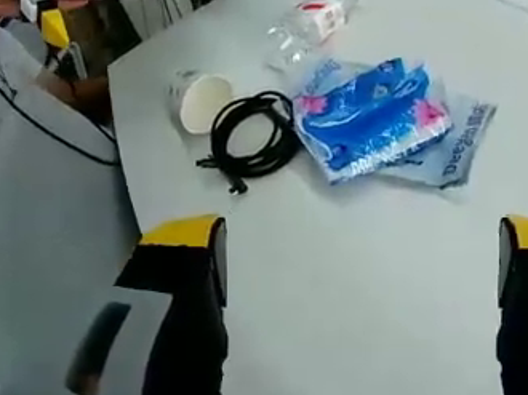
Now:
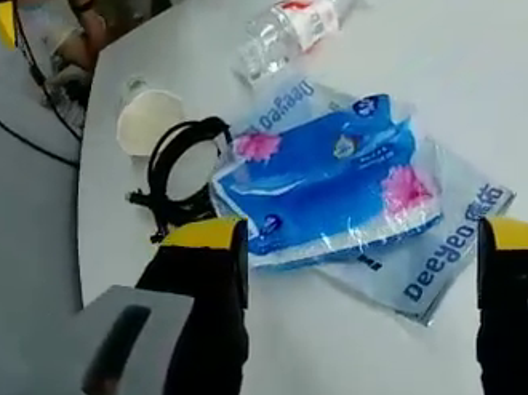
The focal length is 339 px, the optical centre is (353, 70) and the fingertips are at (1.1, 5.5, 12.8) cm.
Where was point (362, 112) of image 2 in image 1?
[385, 70]
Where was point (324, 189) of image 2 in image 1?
[373, 119]
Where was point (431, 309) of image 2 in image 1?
[466, 173]
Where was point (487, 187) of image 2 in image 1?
[477, 106]
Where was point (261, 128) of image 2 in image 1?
[307, 94]
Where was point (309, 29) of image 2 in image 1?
[325, 25]
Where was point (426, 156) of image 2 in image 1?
[437, 90]
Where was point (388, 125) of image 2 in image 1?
[404, 76]
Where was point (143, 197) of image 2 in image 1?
[212, 161]
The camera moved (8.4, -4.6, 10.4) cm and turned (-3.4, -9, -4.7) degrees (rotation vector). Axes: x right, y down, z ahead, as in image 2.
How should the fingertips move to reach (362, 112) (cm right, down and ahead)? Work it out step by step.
Match in image 1: (385, 70)
Lens distortion: small
With the camera's turn undone = (385, 70) rotated by (3.4, 9, 4.7) degrees = (441, 54)
Disparity in x = 441 - 362 = 79 px
Pixels from centre = 441 - 353 = 88 px
Depth = (focal length * move right - pixels from centre * move ahead) / disparity = (339 * 8.4 - 88 * 10.4) / 79 = (2847.6 - 915.2) / 79 = 1932.4 / 79 = 24.5 cm
Right of the camera = (x - centre x) * depth / focal length = (362 - 353) * 24.5 / 339 = 0.7 cm
Down from the camera = (y - centre y) * depth / focal length = (112 - 70) * 24.5 / 339 = 3.0 cm
From the fingertips = (right, down, depth) - fingertips = (0.7, 3.0, 24.5) - (1.1, 5.5, 12.8) = (-0.4, -2.5, 11.7) cm
Between the fingers? no
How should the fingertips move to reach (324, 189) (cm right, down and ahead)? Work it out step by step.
Match in image 1: (373, 119)
Lens distortion: small
With the camera's turn undone = (373, 119) rotated by (3.4, 9, 4.7) degrees = (424, 103)
Disparity in x = 424 - 324 = 100 px
Pixels from centre = 424 - 353 = 71 px
Depth = (focal length * move right - pixels from centre * move ahead) / disparity = (339 * 8.4 - 71 * 10.4) / 100 = (2847.6 - 738.4) / 100 = 2109.2 / 100 = 21.1 cm
Right of the camera: about -1.9 cm
Down from the camera: about 7.8 cm
From the fingertips = (right, down, depth) - fingertips = (-1.9, 7.8, 21.1) - (1.1, 5.5, 12.8) = (-3.0, 2.3, 8.3) cm
Between the fingers? no
